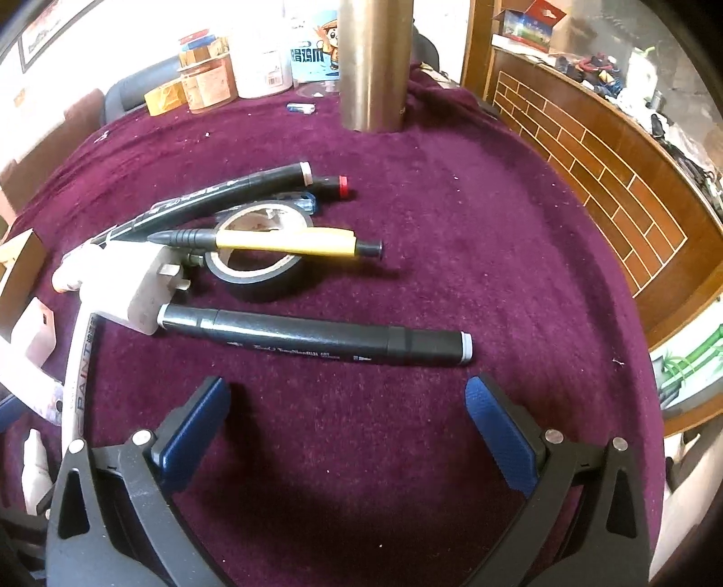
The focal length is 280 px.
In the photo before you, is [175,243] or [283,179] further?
[283,179]

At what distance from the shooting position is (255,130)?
23.8 centimetres

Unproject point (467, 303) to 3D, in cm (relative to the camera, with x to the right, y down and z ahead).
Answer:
(5.9, 0.3, 12.9)

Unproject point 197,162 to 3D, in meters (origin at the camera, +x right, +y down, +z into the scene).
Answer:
(-0.138, -0.124, 0.210)

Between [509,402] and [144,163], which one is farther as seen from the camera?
[144,163]

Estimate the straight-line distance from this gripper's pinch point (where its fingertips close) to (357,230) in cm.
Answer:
7.9

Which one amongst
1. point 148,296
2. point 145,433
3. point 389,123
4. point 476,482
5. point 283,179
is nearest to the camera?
point 145,433

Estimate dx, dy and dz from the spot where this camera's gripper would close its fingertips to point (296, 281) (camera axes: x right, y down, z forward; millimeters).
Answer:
(-25, -44, 0)

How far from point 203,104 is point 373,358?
40.7 centimetres

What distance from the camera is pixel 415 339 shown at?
10.6 centimetres

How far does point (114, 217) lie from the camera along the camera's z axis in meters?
0.18

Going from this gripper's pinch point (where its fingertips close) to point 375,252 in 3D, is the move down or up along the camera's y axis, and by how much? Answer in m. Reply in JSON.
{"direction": "up", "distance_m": 0.055}

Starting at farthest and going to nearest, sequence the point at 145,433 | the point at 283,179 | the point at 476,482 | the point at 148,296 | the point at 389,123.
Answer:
the point at 389,123
the point at 283,179
the point at 148,296
the point at 476,482
the point at 145,433

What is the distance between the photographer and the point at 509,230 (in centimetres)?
15.6

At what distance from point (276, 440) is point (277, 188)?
5.00 inches

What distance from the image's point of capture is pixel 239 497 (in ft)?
0.27

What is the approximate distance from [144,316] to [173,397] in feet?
0.14

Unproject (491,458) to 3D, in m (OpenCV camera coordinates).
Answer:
(0.060, 0.067, 0.089)

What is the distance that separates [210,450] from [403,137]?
26.5 centimetres

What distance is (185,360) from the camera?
0.11 metres

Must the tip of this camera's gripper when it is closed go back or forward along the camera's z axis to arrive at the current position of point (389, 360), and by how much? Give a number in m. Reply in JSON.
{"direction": "back", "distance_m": 0.021}

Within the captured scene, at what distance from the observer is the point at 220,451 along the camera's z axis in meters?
0.09

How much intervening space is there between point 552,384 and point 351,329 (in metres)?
0.10

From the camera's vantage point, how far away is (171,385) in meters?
0.11

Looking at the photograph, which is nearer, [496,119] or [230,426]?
[230,426]

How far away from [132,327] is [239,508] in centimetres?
10.1

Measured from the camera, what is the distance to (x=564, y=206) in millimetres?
150
